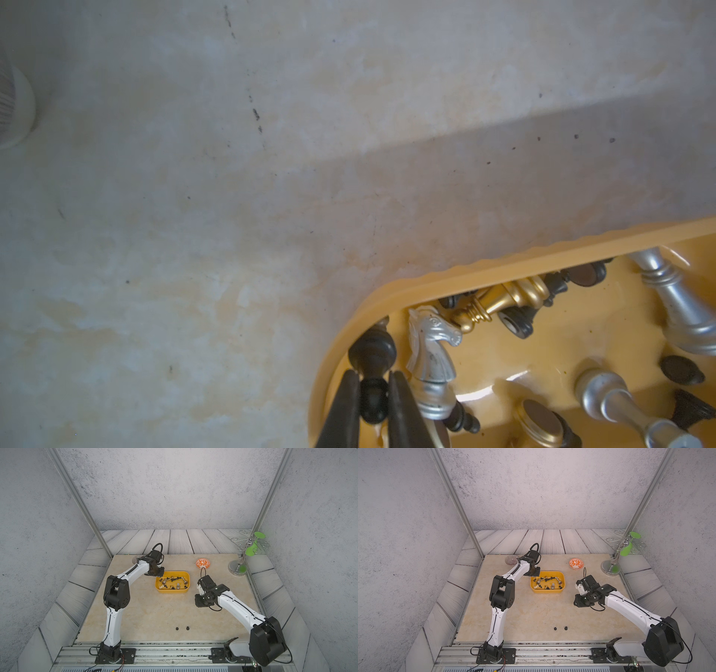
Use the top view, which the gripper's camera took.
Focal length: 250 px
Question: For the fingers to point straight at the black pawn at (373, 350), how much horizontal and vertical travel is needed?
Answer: 0.003 meters right and 0.005 meters up

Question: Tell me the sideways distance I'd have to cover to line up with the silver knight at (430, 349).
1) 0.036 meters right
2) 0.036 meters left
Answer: 1

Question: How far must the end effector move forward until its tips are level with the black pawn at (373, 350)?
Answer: 0.006 meters

